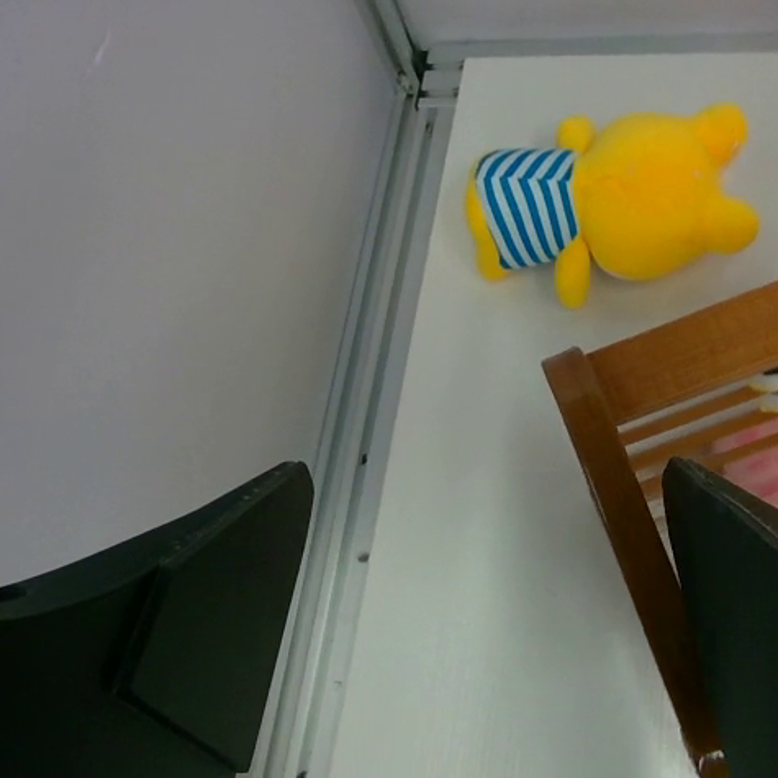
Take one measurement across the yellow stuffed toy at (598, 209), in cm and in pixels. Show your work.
True size ≈ 17.0 cm
Endpoints: (469, 224), (726, 195)
Size in pixels = √((726 − 469)² + (224 − 195)²) = 259 px
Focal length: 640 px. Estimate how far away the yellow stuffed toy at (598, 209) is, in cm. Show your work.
Distance from the camera = focal length × true size ÷ size in pixels = 640 × 17.0 ÷ 259 = 42.0 cm
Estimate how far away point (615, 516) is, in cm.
14.2
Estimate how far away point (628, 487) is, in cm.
14.3
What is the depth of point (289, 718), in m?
0.459
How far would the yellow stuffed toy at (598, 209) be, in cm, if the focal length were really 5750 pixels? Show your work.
Distance from the camera = focal length × true size ÷ size in pixels = 5750 × 17.0 ÷ 259 = 377.4 cm
